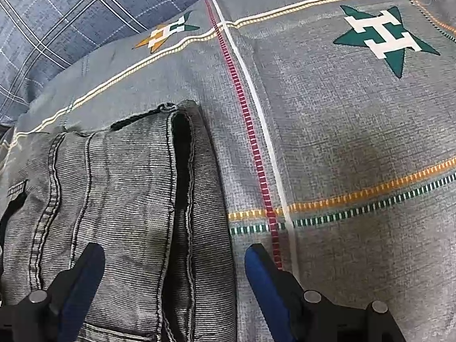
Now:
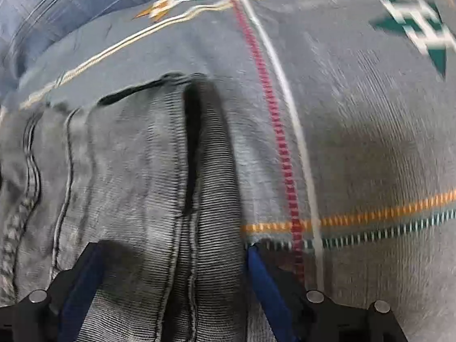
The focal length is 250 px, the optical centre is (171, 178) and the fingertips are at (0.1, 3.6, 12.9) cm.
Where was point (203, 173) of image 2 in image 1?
[193, 177]
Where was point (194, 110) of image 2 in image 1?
[184, 130]
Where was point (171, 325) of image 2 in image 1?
[172, 297]
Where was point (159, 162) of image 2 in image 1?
[157, 170]
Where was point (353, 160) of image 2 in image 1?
[314, 158]
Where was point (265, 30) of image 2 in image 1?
[243, 57]
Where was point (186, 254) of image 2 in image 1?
[182, 238]
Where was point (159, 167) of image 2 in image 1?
[157, 174]
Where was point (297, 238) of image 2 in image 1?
[272, 221]
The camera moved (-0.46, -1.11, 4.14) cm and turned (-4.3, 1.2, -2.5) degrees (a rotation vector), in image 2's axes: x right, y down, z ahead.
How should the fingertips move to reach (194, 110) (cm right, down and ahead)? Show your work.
In image 1: (184, 130)
Lens distortion: too large to triangulate
Depth by eye: about 15.2 cm
Right of the camera: about 1.4 cm
Down from the camera: about -4.3 cm
From the fingertips = (right, down, depth) - fingertips = (1.4, -4.3, 15.2) - (0.1, 3.6, 12.9) = (1.3, -7.9, 2.3) cm
Between the fingers? no
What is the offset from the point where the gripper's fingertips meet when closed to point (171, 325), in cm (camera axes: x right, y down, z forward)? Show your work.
In image 1: (172, 297)
Lens distortion: too large to triangulate
Depth by eye: about 11.8 cm
Right of the camera: about 0.0 cm
Down from the camera: about 7.9 cm
From the fingertips = (right, down, depth) - fingertips = (0.0, 7.9, 11.8) - (0.1, 3.6, 12.9) = (-0.1, 4.3, -1.1) cm
Between the fingers? no
